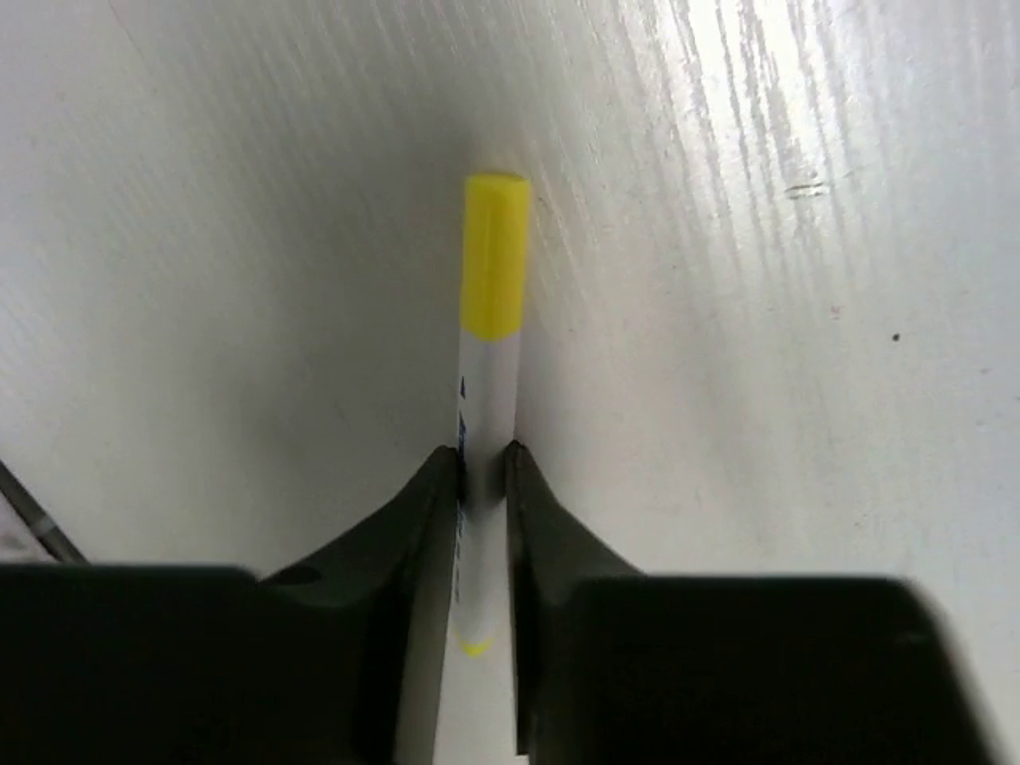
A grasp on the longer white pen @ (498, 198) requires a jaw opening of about 1.2 cm.
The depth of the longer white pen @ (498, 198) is 11.4 cm.
